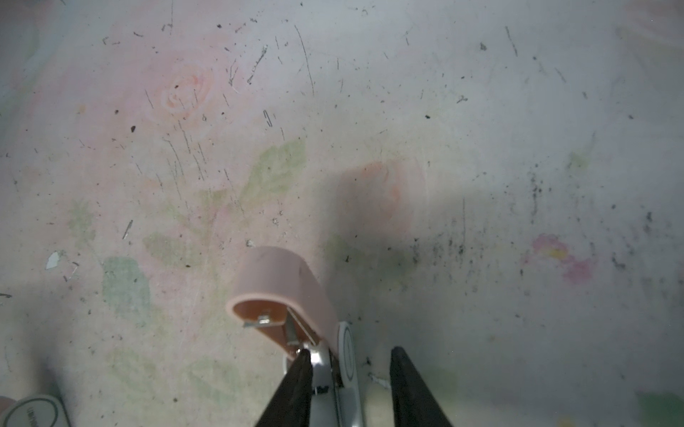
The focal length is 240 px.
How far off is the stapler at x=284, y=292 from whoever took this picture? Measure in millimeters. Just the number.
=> 66
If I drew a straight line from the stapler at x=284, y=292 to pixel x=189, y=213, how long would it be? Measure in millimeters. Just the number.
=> 123
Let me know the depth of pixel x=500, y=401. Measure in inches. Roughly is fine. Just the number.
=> 4
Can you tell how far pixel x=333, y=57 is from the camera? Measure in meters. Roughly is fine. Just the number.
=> 0.15
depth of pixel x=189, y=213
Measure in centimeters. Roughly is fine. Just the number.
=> 15
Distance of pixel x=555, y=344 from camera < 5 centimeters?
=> No.
